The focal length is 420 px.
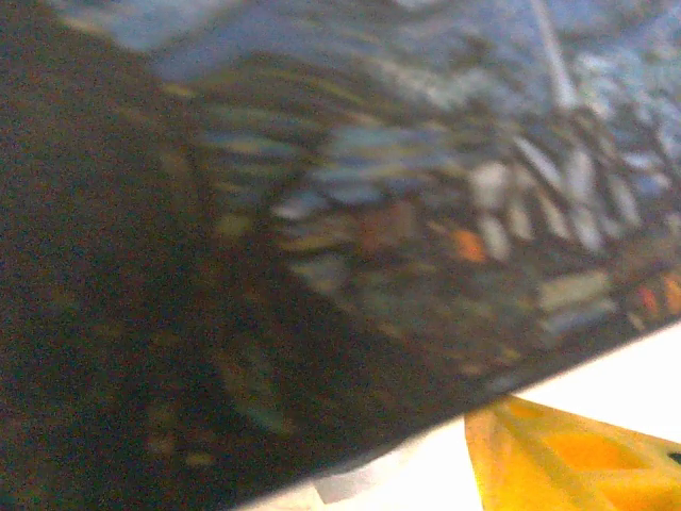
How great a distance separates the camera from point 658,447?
6.5 cm

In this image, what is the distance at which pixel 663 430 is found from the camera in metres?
0.133

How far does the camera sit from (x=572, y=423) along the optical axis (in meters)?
0.073

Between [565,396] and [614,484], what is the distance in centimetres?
7.5

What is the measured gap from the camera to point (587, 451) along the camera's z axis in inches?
2.78

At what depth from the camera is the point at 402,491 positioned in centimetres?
10.7

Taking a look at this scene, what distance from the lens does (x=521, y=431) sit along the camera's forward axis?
0.071 meters

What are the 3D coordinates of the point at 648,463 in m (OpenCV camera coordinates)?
(0.047, 0.031, 0.061)

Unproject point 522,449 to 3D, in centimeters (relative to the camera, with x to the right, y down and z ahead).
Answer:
(3.1, 3.1, 6.7)

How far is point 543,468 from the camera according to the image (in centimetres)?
6.2

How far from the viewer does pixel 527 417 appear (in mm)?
76

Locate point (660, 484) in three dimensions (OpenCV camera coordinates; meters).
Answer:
(0.045, 0.032, 0.058)

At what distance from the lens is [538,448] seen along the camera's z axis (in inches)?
2.58
